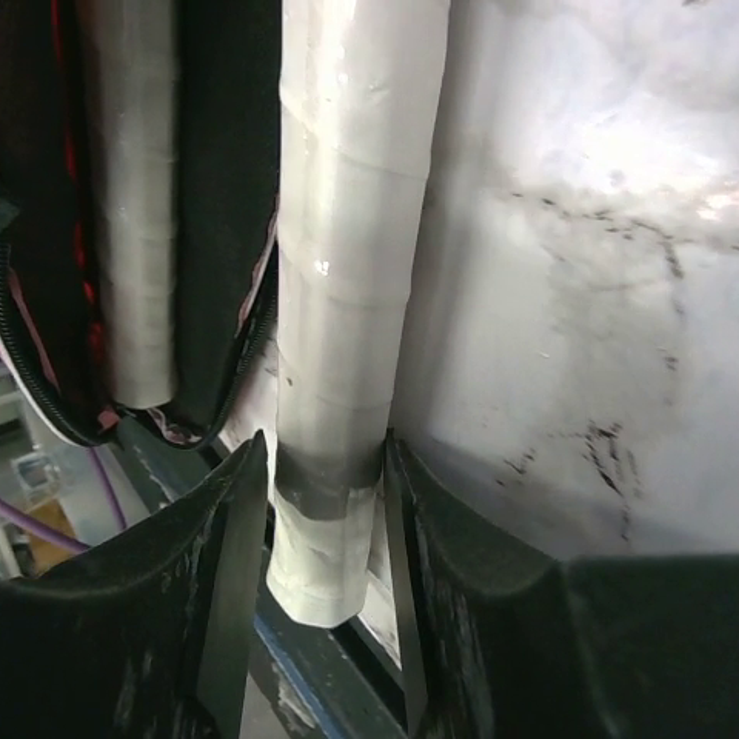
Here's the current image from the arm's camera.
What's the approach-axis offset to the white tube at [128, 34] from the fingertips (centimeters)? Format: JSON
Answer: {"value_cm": 6.0}
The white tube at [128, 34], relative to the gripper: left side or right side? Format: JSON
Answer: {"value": "left"}
